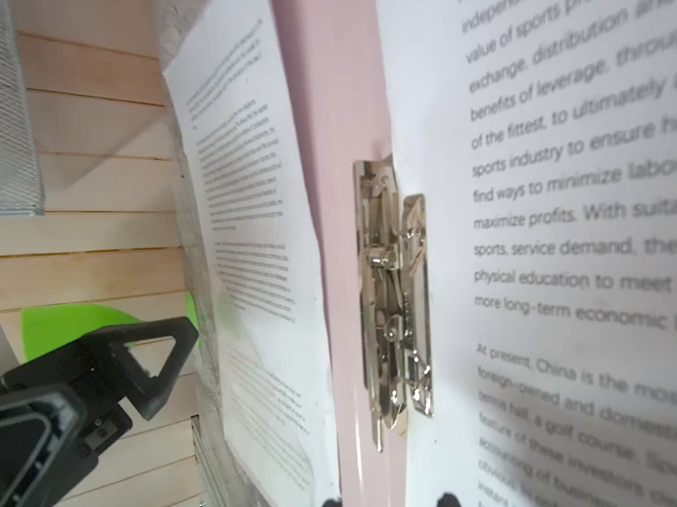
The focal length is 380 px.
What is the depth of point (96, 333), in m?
0.243
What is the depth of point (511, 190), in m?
0.090
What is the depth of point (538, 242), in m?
0.086
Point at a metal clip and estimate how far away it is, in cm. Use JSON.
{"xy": [392, 256], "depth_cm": 13.0}
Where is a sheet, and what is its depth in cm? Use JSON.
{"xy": [675, 142], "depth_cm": 6.4}
